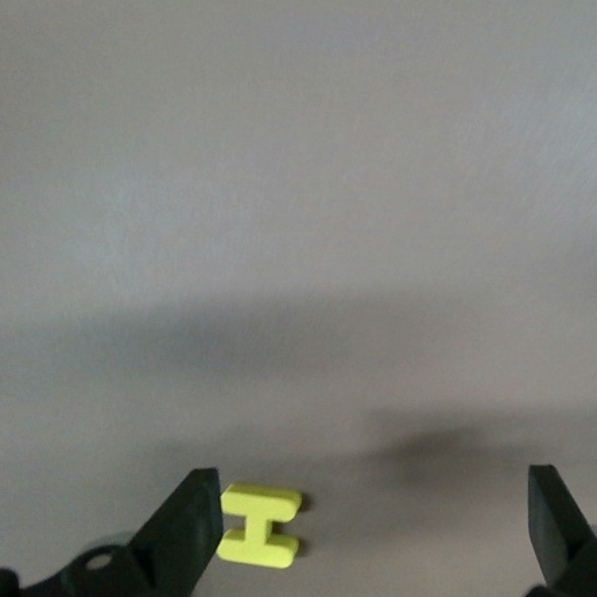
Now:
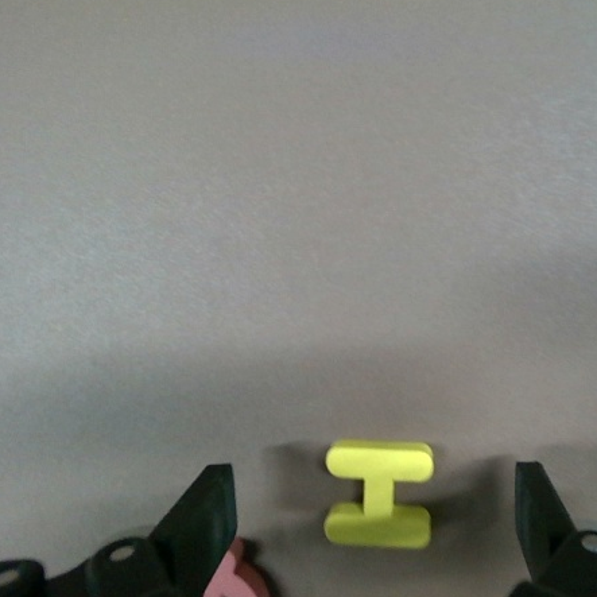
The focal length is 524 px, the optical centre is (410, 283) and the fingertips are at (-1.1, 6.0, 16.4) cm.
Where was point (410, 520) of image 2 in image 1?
[277, 548]
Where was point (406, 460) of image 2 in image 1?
[278, 505]
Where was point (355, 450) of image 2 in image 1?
[242, 495]
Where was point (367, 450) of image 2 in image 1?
[251, 495]
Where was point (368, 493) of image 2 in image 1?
[249, 526]
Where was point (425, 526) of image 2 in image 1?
[288, 553]
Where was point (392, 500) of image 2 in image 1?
[266, 533]
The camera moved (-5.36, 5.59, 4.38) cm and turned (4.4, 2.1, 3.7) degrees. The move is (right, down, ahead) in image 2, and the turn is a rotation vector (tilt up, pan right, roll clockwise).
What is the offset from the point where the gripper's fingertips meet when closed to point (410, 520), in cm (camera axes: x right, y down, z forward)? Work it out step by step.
Match in image 1: (277, 548)
Lens distortion: small
Without the rotation = (277, 548) rotated by (-4.4, -2.1, -3.7) degrees = (270, 613)
Shift in x = 270 − 410 = -140 px
Pixels from centre = 270 − 410 = -140 px
Depth = (focal length × move right − pixels from centre × move ahead) / shift = (524 × (-5.36) − (-140) × 4.38) / (-140) = (-2808.64 − (-613.2)) / (-140) = -2195.44 / (-140) = 15.7 cm
Right of the camera = (x − centre x) × depth / focal length = (410 − 410) × 15.7 / 524 = 0.0 cm
Down from the camera = (y − centre y) × depth / focal length = (520 − 283) × 15.7 / 524 = 7.1 cm
From the fingertips = (right, down, depth) − fingertips = (0.0, 7.1, 15.7) − (-1.1, 6.0, 16.4) = (1.1, 1.1, -0.7) cm
If I closed now, would that point be between the fingertips? maybe
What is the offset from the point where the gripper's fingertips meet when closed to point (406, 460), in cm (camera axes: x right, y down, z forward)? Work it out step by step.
Match in image 1: (278, 505)
Lens distortion: small
Without the rotation = (278, 505) rotated by (-4.4, -2.1, -3.7) degrees = (269, 566)
Shift in x = 269 − 406 = -137 px
Pixels from centre = 269 − 410 = -141 px
Depth = (focal length × move right − pixels from centre × move ahead) / shift = (524 × (-5.36) − (-141) × 4.38) / (-137) = (-2808.64 − (-617.58)) / (-137) = -2191.06 / (-137) = 16.0 cm
Right of the camera = (x − centre x) × depth / focal length = (406 − 410) × 16.0 / 524 = -0.1 cm
Down from the camera = (y − centre y) × depth / focal length = (460 − 283) × 16.0 / 524 = 5.4 cm
From the fingertips = (right, down, depth) − fingertips = (-0.1, 5.4, 16.0) − (-1.1, 6.0, 16.4) = (1.0, -0.6, -0.4) cm
If I closed now, would that point be between the fingertips? yes
